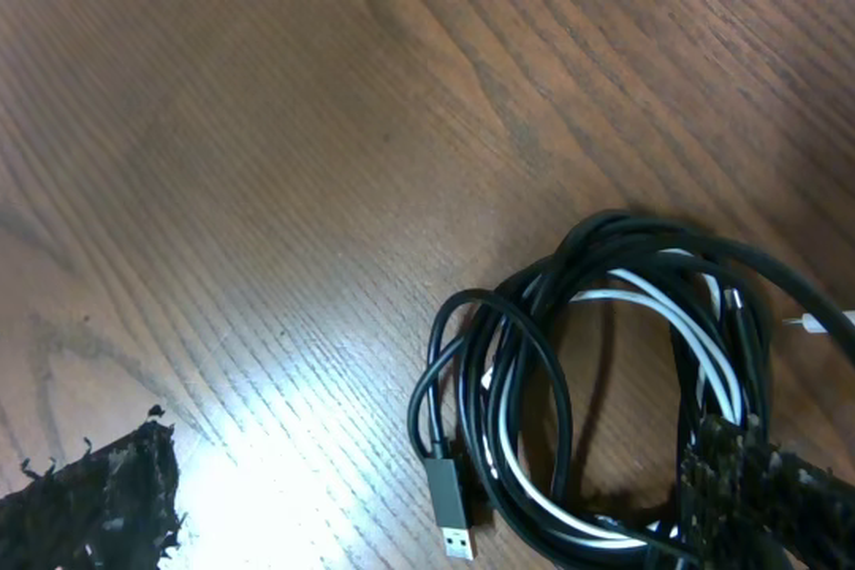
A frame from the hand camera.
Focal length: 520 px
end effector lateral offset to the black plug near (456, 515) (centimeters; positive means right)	1.3
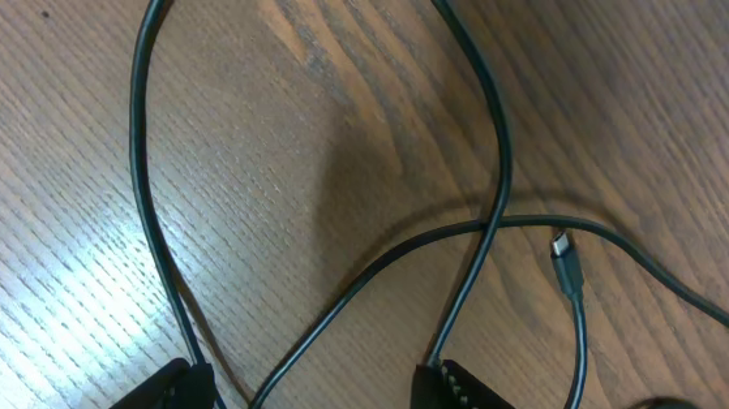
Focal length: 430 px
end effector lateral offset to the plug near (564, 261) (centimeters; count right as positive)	11.3
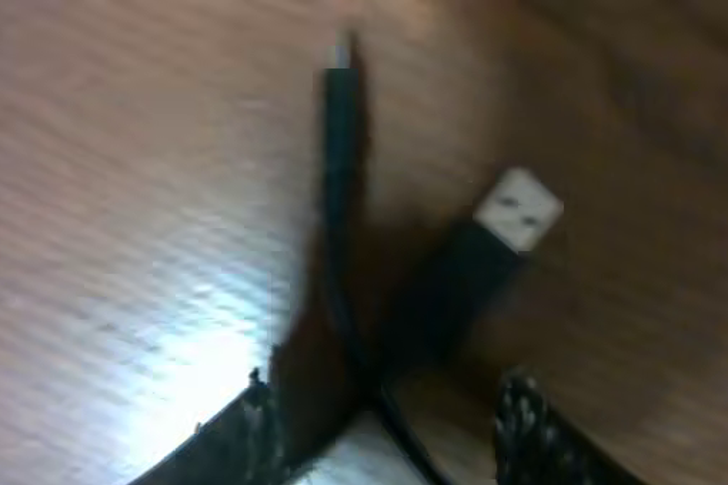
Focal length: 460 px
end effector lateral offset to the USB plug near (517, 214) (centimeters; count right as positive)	2.9
